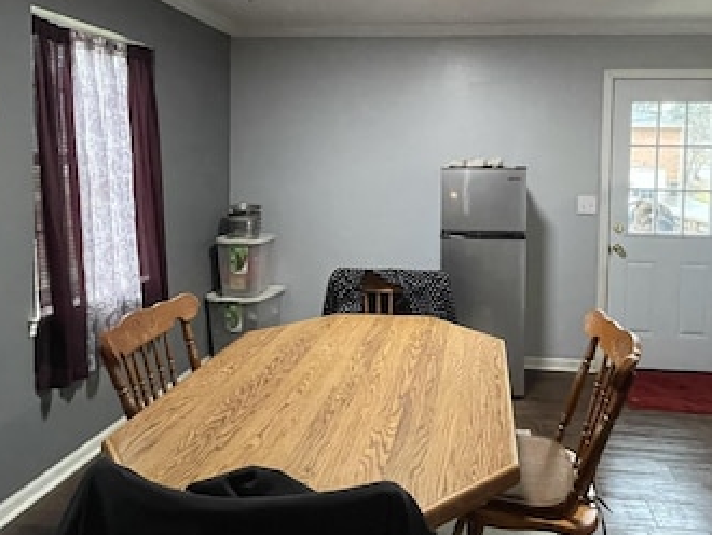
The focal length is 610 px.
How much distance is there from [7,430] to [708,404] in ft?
11.5

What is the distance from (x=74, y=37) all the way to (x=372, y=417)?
7.22 ft

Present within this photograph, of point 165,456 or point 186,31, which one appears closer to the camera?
point 165,456

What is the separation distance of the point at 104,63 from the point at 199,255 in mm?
1398

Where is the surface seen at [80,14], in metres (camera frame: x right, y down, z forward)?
(-1.21, -1.13, 2.73)

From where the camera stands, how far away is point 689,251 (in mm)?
3846

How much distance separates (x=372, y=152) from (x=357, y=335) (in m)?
2.14

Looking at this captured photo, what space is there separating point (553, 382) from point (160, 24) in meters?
3.19

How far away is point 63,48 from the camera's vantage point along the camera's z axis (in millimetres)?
2651

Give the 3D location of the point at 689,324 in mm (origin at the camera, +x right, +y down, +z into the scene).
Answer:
(2226, 374, 3937)

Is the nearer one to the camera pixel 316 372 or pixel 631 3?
pixel 316 372

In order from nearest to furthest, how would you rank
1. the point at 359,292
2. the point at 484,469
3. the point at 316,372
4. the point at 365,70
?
the point at 484,469 < the point at 316,372 < the point at 359,292 < the point at 365,70

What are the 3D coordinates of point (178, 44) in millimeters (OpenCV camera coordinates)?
(-1029, -1320, 3567)

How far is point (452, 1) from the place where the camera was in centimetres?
328

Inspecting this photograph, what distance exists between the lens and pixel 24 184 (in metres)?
2.53

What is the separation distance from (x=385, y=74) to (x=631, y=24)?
1.64m

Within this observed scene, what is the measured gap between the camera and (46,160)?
2610 mm

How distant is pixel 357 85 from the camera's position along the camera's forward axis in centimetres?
410

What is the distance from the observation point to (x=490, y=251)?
12.0 feet

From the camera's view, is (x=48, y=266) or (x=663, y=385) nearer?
(x=48, y=266)

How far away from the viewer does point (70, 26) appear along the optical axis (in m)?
2.70

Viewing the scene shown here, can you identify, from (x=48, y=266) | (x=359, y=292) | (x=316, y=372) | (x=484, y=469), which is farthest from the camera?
(x=359, y=292)

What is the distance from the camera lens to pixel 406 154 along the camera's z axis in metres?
4.12
